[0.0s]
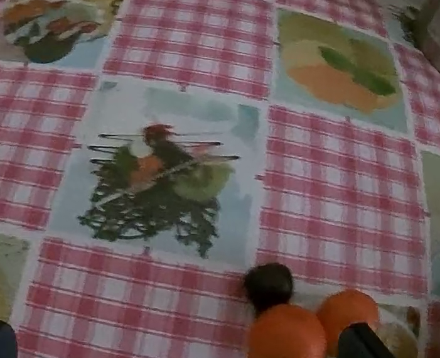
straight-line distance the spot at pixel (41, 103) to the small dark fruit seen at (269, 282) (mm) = 192
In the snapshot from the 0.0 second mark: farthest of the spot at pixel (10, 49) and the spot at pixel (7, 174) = spot at pixel (10, 49)
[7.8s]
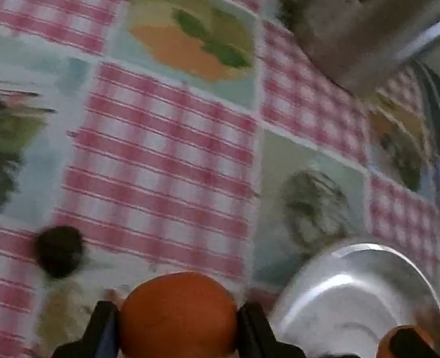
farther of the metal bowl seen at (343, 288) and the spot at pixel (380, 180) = spot at pixel (380, 180)
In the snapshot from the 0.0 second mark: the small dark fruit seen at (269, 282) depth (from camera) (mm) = 192
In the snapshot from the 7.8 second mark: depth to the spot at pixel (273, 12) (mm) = 360
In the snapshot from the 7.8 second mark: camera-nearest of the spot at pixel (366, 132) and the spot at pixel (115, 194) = spot at pixel (115, 194)
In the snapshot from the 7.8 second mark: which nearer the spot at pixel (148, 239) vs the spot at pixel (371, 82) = spot at pixel (148, 239)
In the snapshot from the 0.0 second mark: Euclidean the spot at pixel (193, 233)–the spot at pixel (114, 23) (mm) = 189
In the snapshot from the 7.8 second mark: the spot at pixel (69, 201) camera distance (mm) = 200
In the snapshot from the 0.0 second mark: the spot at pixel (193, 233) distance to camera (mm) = 220
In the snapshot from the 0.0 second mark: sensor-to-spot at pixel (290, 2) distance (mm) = 336
